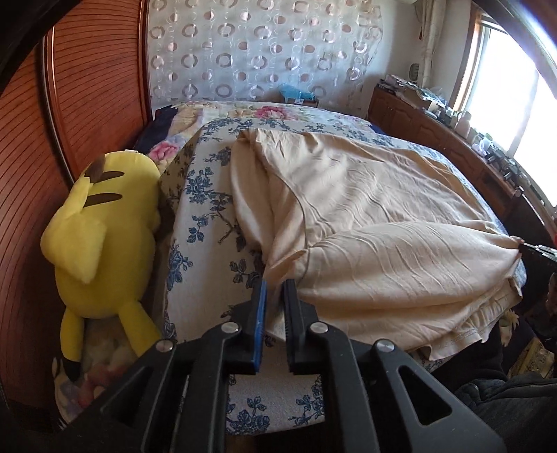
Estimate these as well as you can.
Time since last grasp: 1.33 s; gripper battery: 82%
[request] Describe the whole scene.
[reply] A bed with floral bedding has a large beige cloth spread over it, partly bunched up, and a yellow plush toy sits at its left side. Brown slatted panels stand on the left, and a cluttered wooden surface runs beneath a bright window on the right. Dark gripper fingers reach in from the bottom of the view.
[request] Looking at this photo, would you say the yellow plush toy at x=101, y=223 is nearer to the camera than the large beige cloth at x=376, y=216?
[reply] no
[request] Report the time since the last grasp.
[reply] The time since the last grasp is 1.33 s.
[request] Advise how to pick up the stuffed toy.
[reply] Grip its soft body gently.
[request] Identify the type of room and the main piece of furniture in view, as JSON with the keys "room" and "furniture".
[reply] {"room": "bedroom", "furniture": "bed"}
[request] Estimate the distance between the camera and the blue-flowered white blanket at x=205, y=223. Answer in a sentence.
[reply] The camera sees the blue-flowered white blanket at x=205, y=223 at a depth of 20 centimeters.
